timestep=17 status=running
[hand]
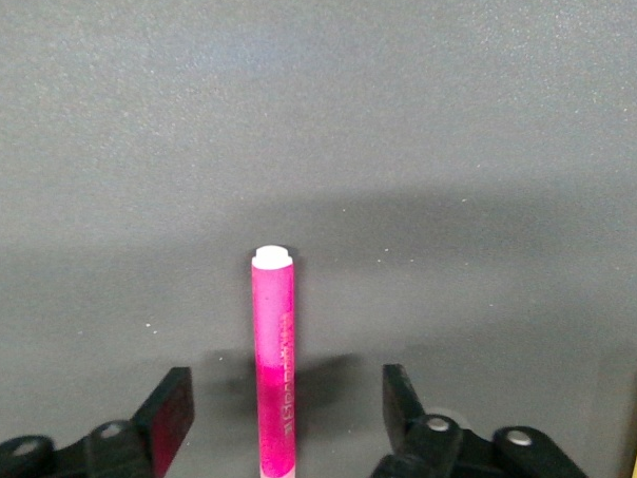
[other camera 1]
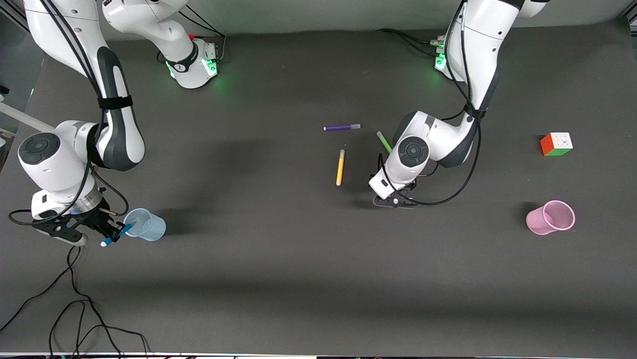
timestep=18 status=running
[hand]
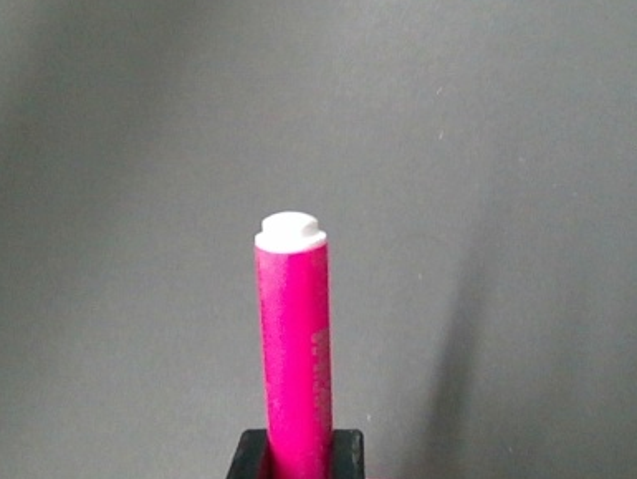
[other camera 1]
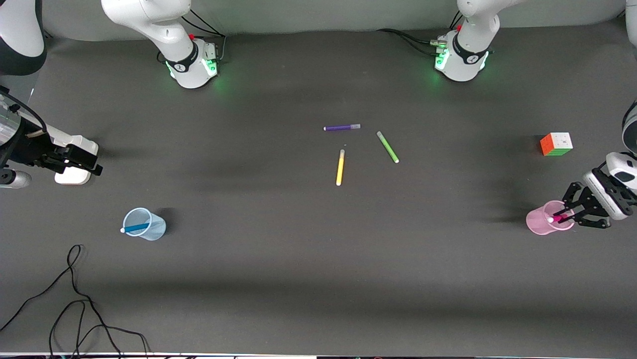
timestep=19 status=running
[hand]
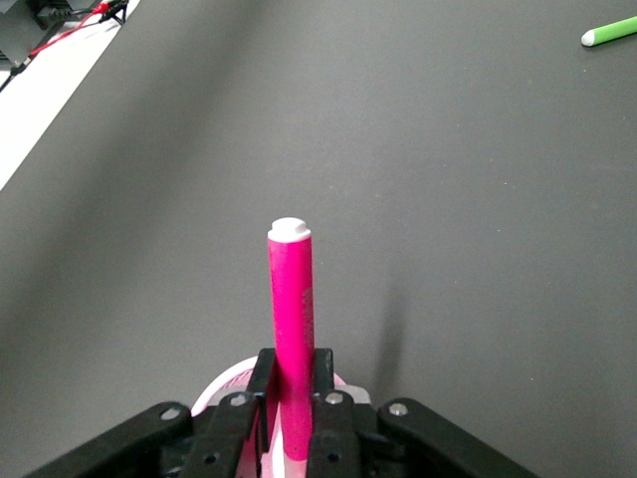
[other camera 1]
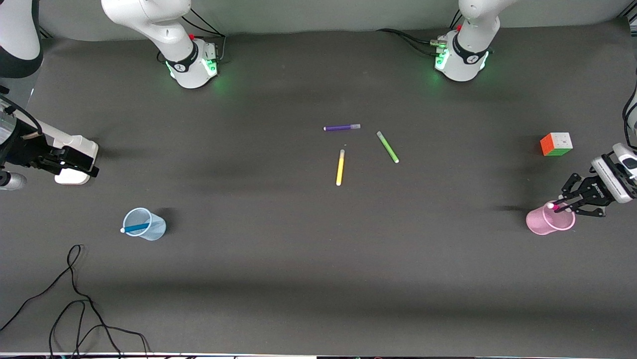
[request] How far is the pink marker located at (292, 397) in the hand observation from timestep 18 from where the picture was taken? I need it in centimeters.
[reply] Around 13.9 centimeters.
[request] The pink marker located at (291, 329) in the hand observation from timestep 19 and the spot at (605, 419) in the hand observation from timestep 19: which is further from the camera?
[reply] I think the spot at (605, 419) in the hand observation from timestep 19.
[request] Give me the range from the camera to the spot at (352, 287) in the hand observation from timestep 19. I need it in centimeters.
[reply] Depth: 31.0 centimeters.
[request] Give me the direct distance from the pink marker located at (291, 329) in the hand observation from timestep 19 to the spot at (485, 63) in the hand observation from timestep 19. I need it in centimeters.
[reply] Around 41.2 centimeters, point to point.
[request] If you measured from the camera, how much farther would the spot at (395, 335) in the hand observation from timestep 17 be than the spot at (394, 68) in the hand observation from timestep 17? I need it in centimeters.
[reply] 2.3 centimeters more distance.
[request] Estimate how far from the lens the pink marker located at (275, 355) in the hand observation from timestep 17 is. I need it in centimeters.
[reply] 14.9 centimeters.
